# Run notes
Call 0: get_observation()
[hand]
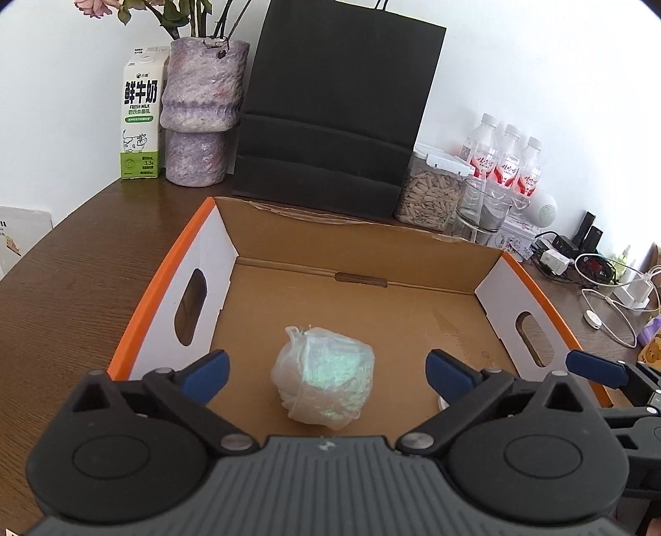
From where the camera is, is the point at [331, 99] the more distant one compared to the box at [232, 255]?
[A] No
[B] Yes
[B] Yes
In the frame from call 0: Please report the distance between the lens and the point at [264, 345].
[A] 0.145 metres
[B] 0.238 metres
[B] 0.238 metres
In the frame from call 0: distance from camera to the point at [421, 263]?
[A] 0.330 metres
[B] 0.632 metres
[A] 0.330 metres
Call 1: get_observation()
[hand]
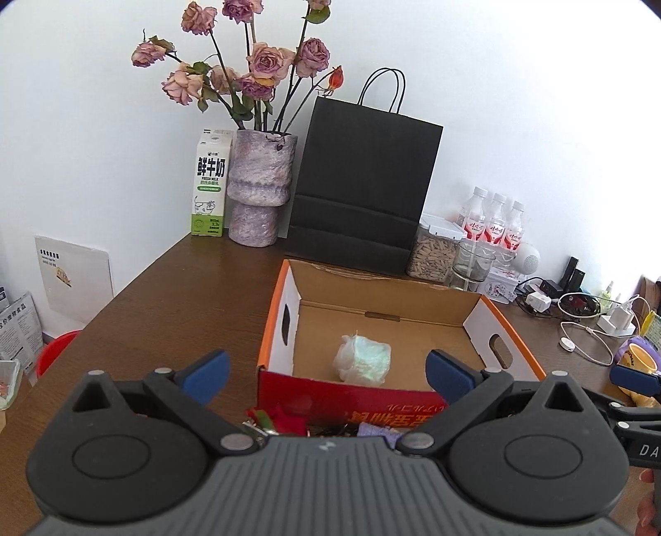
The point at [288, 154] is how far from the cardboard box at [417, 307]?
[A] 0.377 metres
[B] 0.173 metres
[A] 0.377 metres
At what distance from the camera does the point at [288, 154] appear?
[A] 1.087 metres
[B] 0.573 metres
[B] 0.573 metres
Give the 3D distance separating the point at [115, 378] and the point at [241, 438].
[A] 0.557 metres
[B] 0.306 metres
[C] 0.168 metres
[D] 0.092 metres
[B] 0.306 metres
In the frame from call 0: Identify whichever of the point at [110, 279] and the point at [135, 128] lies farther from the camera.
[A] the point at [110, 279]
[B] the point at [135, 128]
[B] the point at [135, 128]
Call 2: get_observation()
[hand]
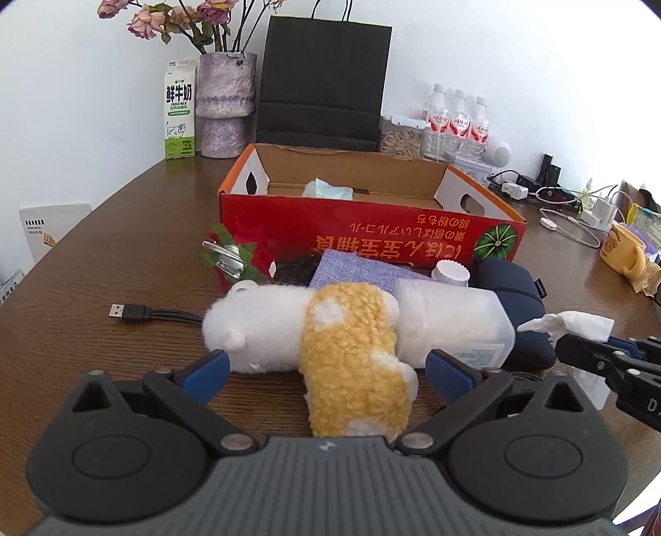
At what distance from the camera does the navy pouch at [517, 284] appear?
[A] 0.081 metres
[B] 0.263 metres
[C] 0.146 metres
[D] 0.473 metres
[B] 0.263 metres
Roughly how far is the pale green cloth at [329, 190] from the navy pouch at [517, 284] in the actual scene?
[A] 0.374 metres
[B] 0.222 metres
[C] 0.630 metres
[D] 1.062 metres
[B] 0.222 metres
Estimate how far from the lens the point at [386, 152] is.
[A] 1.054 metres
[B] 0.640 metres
[B] 0.640 metres
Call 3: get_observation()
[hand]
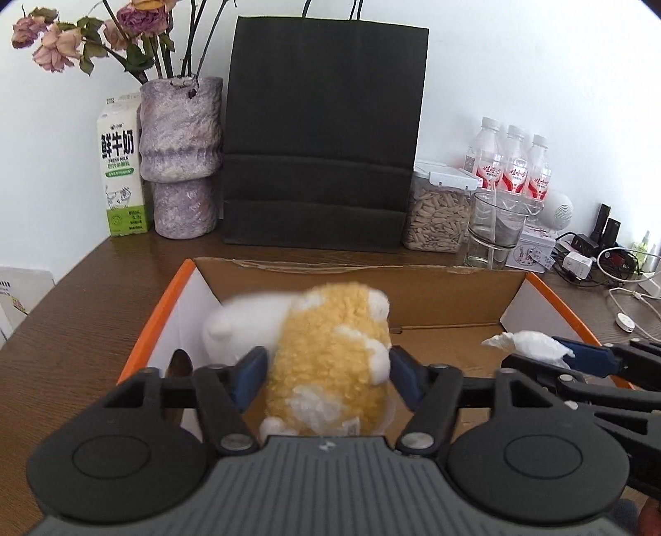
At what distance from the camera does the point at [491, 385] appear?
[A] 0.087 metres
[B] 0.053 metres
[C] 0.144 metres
[A] 0.087 metres
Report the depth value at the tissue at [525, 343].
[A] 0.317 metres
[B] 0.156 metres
[B] 0.156 metres
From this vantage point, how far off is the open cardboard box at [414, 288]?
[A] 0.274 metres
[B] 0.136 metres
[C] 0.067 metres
[A] 0.274 metres
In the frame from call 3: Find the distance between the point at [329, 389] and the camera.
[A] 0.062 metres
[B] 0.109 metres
[B] 0.109 metres
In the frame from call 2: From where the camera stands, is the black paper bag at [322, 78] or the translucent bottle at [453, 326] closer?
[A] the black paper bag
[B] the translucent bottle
[B] the translucent bottle
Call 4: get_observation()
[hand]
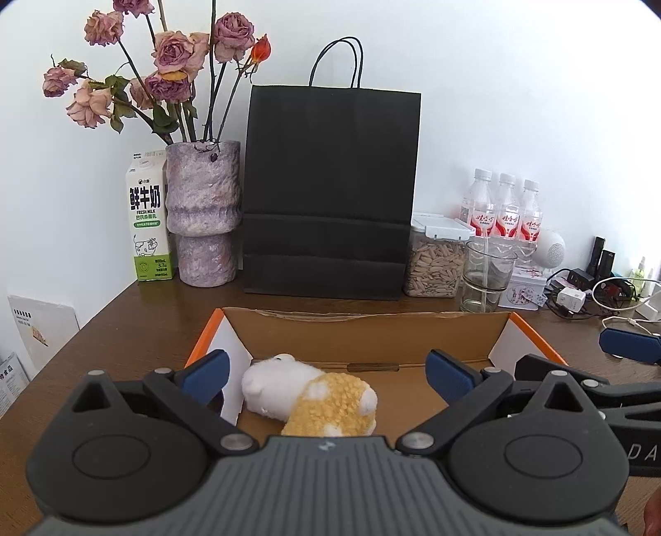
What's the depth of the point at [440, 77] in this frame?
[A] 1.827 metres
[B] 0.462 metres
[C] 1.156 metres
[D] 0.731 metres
[B] 0.462 metres
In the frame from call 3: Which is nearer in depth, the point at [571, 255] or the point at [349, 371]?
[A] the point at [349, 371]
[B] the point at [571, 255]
[A] the point at [349, 371]
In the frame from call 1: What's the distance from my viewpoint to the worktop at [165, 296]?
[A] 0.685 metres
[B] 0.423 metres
[B] 0.423 metres
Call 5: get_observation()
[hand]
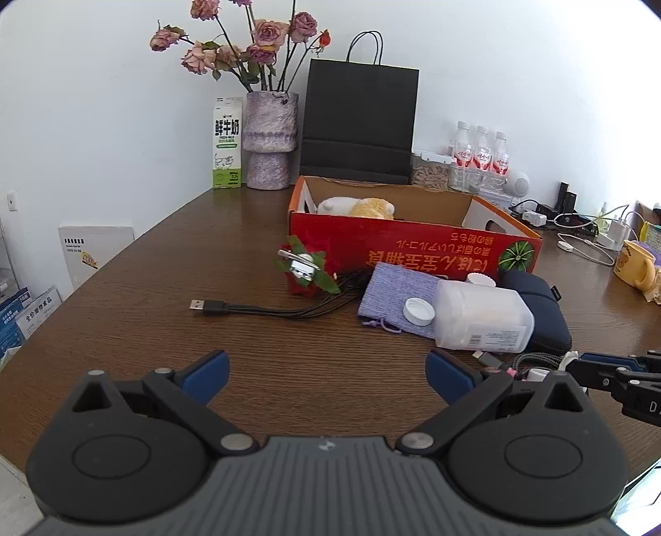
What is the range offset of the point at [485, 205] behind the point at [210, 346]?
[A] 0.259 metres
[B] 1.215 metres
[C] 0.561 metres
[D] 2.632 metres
[A] 0.259 metres
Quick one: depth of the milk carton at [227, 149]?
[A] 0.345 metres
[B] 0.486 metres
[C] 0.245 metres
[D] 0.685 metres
[D] 0.685 metres
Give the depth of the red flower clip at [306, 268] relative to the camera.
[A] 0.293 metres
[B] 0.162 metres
[A] 0.293 metres
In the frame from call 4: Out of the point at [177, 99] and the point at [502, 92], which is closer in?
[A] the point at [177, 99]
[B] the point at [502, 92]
[A] the point at [177, 99]
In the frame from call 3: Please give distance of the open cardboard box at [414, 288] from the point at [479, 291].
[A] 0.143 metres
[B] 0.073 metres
[B] 0.073 metres
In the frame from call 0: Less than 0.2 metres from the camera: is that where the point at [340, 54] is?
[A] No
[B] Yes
[A] No
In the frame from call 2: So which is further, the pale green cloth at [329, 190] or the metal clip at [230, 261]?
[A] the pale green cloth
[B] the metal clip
[A] the pale green cloth
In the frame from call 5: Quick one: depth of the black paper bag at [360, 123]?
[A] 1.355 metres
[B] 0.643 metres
[B] 0.643 metres
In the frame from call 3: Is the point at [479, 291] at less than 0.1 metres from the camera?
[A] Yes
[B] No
[B] No
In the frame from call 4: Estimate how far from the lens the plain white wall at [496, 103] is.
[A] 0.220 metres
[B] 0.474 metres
[B] 0.474 metres
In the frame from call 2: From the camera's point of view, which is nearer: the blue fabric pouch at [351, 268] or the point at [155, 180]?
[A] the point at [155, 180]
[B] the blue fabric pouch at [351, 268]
[B] the blue fabric pouch at [351, 268]
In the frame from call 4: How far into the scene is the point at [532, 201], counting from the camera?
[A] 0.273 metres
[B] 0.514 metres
[B] 0.514 metres
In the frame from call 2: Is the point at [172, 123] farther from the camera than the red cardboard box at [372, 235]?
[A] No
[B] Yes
[B] Yes
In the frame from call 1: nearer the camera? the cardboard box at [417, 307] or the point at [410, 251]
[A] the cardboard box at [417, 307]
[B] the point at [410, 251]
[A] the cardboard box at [417, 307]
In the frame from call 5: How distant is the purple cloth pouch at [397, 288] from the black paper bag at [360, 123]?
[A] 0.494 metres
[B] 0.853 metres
[A] 0.494 metres
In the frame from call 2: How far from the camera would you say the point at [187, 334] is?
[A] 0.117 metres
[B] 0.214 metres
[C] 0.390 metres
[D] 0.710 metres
[B] 0.214 metres
